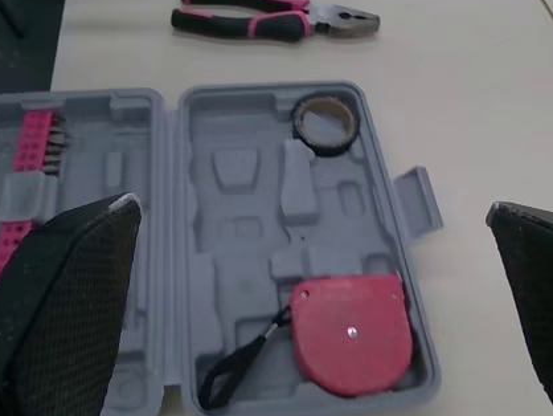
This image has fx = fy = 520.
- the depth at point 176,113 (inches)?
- 12.6 in
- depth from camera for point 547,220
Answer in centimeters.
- 8.3 cm
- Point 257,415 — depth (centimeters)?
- 23.3 cm
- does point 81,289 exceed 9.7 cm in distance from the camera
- nope
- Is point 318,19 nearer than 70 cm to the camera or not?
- yep
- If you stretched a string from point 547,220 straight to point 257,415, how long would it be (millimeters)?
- 182 mm
